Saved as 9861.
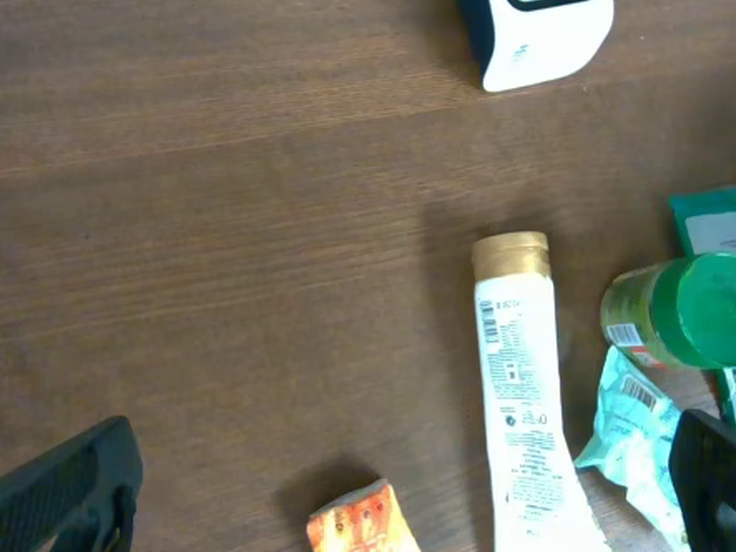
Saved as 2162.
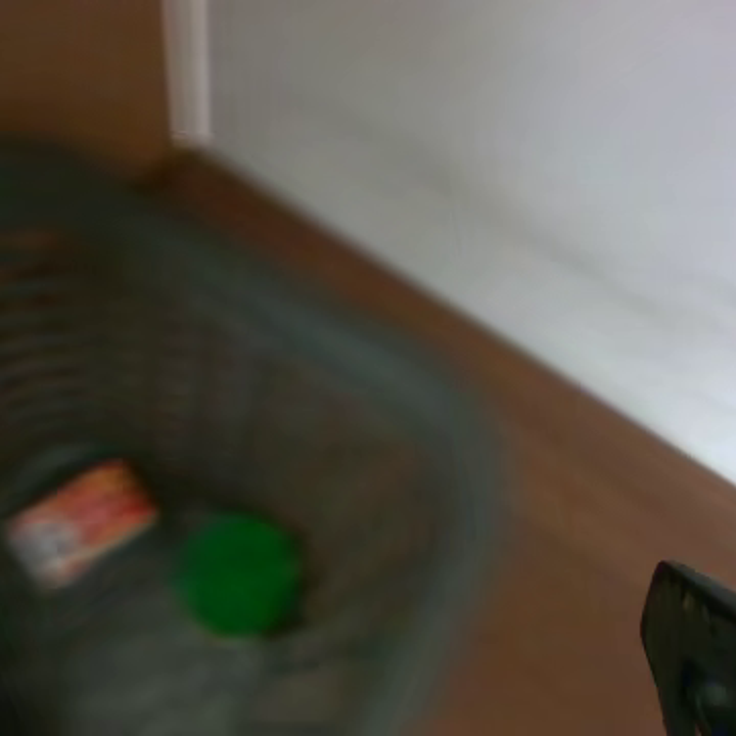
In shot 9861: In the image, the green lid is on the right.
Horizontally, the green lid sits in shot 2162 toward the left.
